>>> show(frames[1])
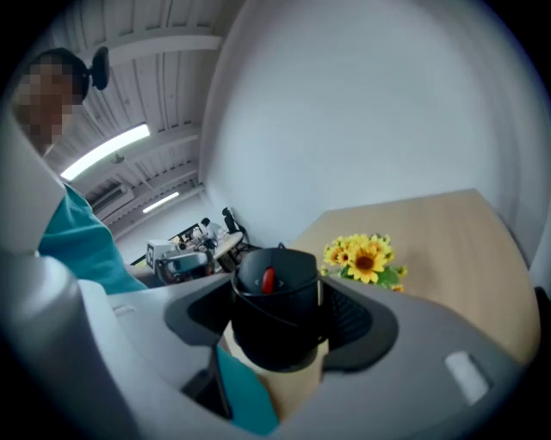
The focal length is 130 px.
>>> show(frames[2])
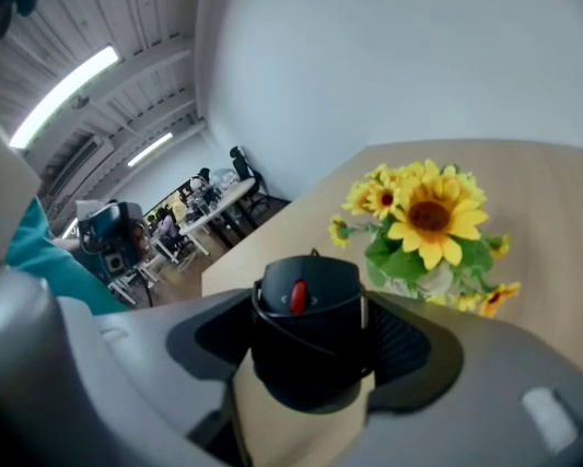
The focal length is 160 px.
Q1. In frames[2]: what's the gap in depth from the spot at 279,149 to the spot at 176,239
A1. Looks like 7.4 feet.

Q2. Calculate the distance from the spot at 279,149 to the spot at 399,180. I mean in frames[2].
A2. ~5.7 feet

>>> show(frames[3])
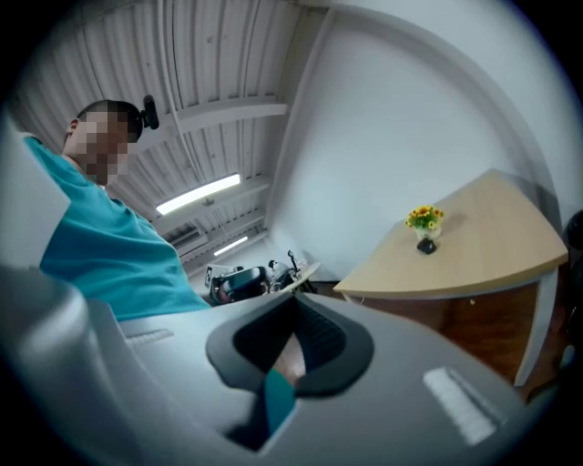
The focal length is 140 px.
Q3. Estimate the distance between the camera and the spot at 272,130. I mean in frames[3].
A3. About 6.4 feet from the camera.

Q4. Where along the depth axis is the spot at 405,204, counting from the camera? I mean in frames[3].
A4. Estimated at 3.5 feet.

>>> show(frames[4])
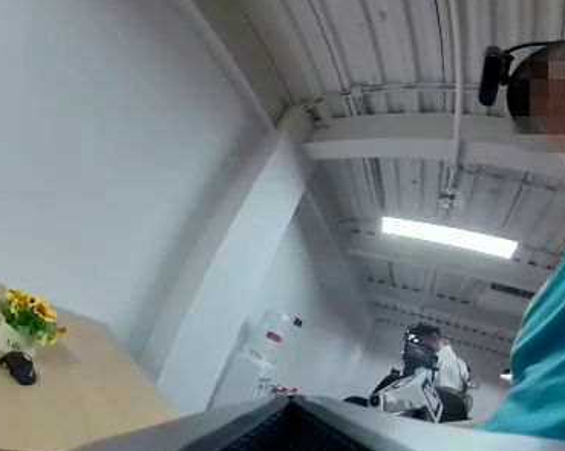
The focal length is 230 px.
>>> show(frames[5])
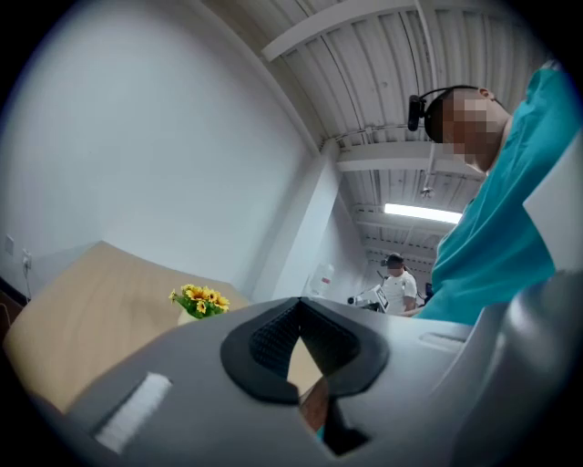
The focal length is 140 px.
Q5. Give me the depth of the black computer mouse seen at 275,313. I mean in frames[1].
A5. I'd say 0.3 feet.

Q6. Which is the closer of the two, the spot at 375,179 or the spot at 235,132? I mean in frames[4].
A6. The nearer one is the spot at 235,132.

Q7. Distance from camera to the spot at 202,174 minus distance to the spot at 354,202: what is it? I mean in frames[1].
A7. by 8.8 feet

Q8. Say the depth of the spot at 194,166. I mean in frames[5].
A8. The depth is 2.5 feet.

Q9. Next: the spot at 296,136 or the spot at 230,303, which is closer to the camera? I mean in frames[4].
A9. The spot at 230,303 is in front.

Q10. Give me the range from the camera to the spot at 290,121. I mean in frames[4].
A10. That's 6.6 feet.

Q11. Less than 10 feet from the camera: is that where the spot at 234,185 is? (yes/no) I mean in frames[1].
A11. Yes.

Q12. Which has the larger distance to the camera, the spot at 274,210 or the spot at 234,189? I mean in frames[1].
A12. Looks like the spot at 234,189.

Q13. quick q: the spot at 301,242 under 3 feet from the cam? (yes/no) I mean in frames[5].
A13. No.

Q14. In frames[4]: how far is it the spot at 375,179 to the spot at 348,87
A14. The distance is about 3.5 feet.

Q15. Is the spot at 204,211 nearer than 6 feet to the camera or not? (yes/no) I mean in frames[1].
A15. No.

